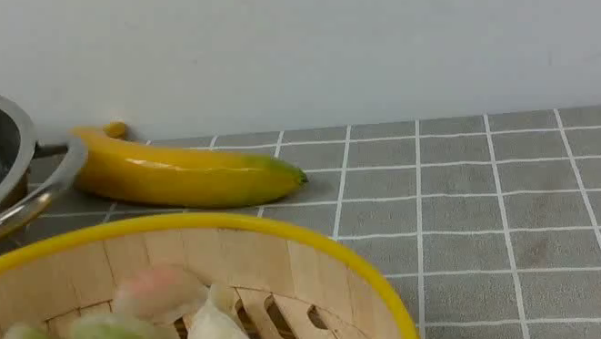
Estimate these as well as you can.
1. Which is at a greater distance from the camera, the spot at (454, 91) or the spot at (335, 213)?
spot at (454, 91)
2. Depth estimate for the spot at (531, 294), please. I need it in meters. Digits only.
0.387
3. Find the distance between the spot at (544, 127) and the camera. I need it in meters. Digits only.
0.533
